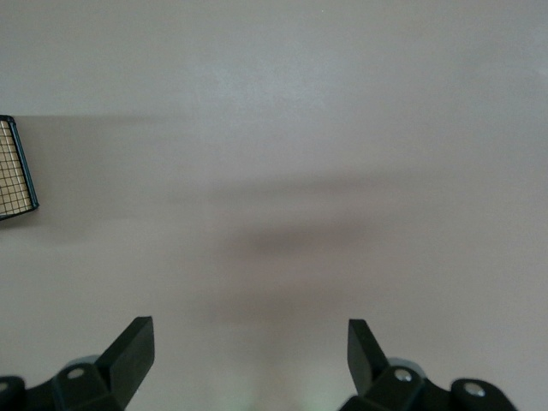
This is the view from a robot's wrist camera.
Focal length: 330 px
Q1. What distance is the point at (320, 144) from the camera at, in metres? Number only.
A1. 0.553

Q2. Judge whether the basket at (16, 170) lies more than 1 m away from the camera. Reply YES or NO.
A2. NO.

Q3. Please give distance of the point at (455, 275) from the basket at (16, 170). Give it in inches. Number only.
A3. 30.6

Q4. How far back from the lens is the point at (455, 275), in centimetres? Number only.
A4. 60.0

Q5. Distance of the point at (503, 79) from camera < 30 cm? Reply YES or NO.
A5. NO.

